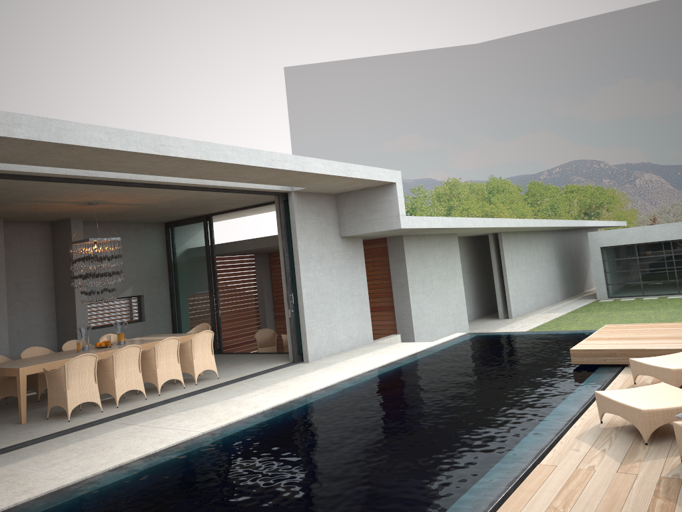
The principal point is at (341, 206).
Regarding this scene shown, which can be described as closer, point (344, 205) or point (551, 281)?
point (344, 205)

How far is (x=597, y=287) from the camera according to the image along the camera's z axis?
79.4 feet

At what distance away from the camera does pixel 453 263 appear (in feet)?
55.6

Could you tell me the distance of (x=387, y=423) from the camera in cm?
635

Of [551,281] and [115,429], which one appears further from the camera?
[551,281]

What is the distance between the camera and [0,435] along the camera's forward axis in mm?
7590

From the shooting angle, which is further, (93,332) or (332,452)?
(93,332)

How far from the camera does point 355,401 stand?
7536 millimetres

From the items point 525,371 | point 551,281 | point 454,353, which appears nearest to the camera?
point 525,371

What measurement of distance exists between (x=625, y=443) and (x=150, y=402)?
21.3 feet

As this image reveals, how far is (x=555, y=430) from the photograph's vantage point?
552 centimetres

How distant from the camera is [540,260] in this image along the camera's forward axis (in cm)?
2368

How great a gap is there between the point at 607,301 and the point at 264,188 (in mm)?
17562

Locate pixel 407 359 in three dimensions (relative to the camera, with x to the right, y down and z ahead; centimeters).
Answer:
(118, 269, 1038)

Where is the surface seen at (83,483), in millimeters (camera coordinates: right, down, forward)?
(-2370, 2543, 5419)

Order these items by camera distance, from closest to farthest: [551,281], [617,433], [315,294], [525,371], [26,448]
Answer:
[617,433], [26,448], [525,371], [315,294], [551,281]

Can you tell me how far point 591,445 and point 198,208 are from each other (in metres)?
9.36

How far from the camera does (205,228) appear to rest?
13.9 metres

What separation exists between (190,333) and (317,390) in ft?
14.1

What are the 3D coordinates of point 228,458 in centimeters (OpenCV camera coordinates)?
(-110, 244, 571)

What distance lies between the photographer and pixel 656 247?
23.2m

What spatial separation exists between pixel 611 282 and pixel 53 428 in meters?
22.1

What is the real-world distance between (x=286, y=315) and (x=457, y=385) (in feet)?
14.5
